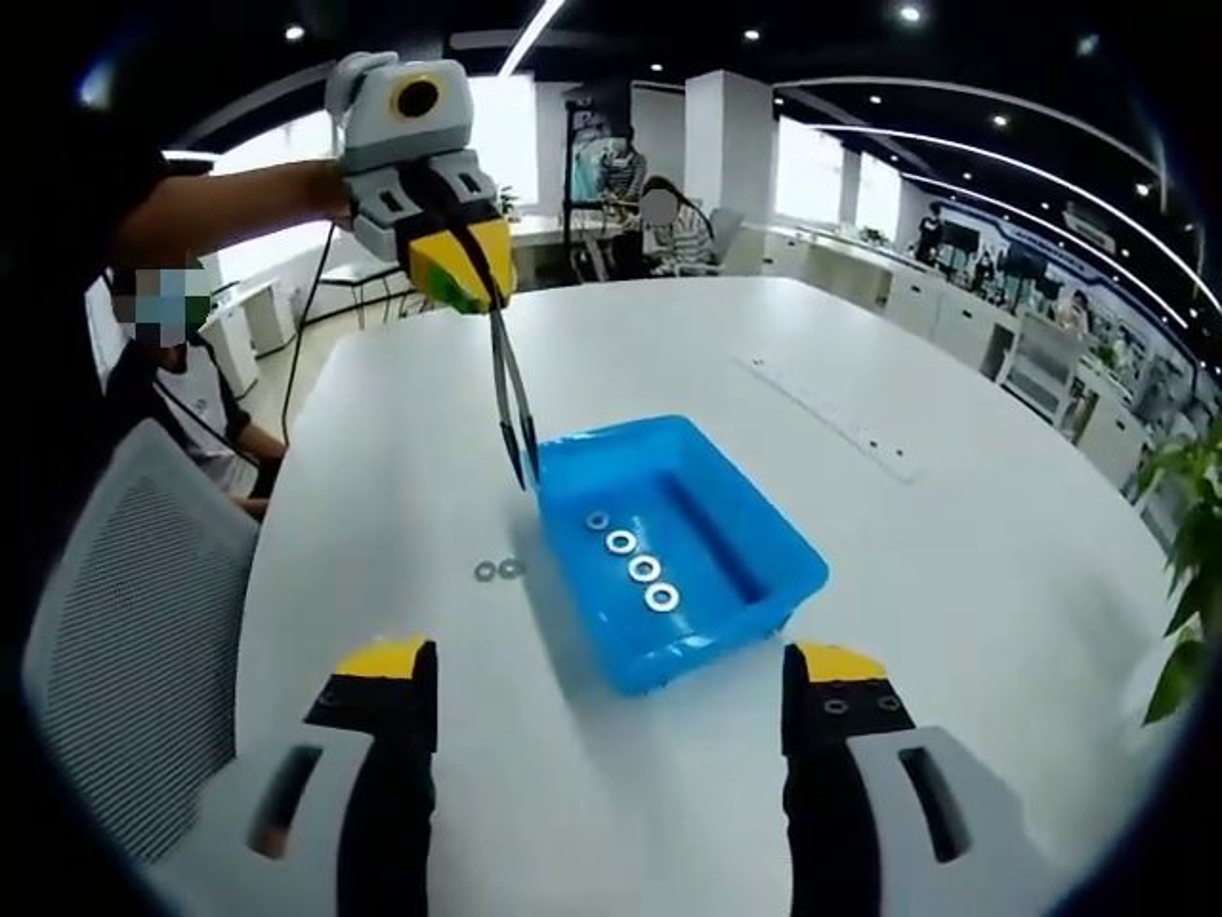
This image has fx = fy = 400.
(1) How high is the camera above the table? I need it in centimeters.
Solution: 20.9 cm
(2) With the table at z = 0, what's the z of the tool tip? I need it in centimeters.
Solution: 8.2 cm
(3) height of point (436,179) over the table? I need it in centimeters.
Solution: 22.8 cm
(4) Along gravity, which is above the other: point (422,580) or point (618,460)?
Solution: point (618,460)
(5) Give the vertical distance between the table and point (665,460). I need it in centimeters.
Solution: 1.7 cm
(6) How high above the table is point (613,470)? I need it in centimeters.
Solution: 2.0 cm
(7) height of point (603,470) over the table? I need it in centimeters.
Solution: 2.2 cm
